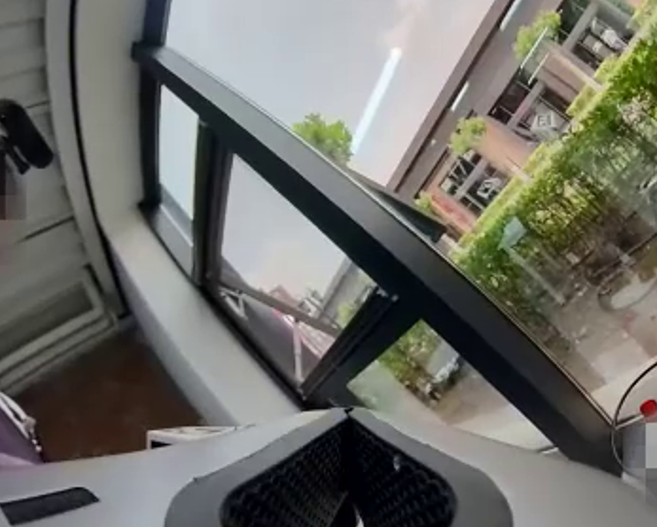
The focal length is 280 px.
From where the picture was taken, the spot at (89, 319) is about 1.6 m away.
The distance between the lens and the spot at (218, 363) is 1.1 m.
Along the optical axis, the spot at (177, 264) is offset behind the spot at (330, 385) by 0.4 m.
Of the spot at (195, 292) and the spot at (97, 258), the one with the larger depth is the spot at (97, 258).
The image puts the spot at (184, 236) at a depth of 1.5 m.
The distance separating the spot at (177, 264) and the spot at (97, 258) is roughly 0.7 m.
